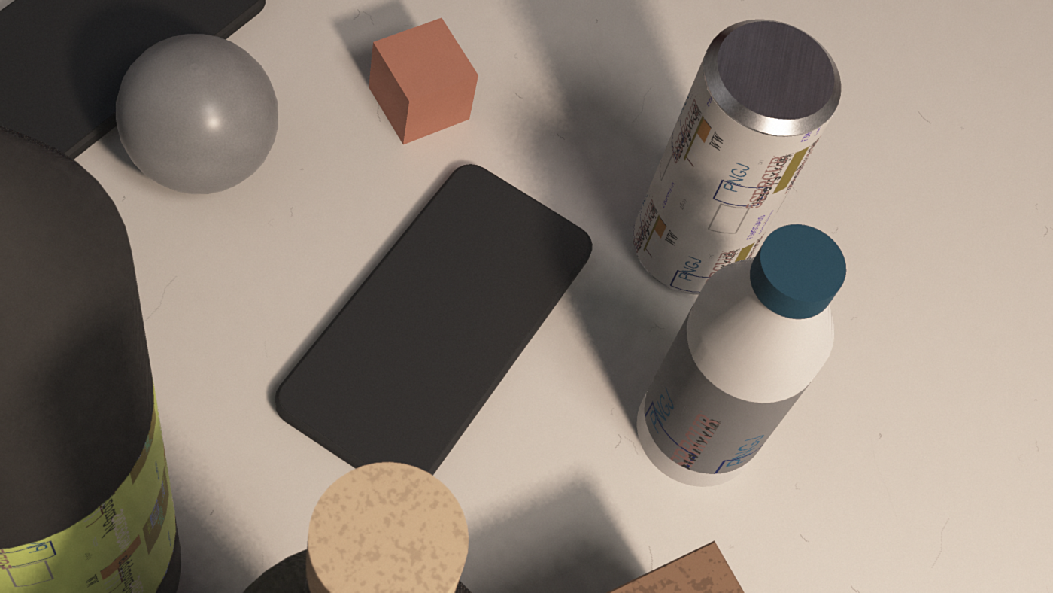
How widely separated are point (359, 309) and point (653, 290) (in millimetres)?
131

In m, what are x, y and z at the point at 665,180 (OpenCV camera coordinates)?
(0.057, -0.048, 0.617)

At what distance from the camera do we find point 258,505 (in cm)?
59.3

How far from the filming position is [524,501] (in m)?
0.610

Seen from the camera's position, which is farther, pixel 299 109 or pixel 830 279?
pixel 299 109

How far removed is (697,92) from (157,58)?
217mm

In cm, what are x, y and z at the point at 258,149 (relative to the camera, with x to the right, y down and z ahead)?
(-11.0, -6.1, 62.2)

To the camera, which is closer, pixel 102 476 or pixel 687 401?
pixel 102 476

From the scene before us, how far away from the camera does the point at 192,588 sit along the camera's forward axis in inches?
22.61

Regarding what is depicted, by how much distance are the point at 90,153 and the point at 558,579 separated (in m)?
0.272

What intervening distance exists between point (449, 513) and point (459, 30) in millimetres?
461

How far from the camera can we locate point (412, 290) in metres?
0.638

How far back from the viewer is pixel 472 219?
0.659m

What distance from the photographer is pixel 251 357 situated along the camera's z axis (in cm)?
62.2

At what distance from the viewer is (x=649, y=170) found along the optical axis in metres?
0.695

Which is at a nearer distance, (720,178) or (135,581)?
(135,581)

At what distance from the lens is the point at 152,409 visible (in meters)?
0.439
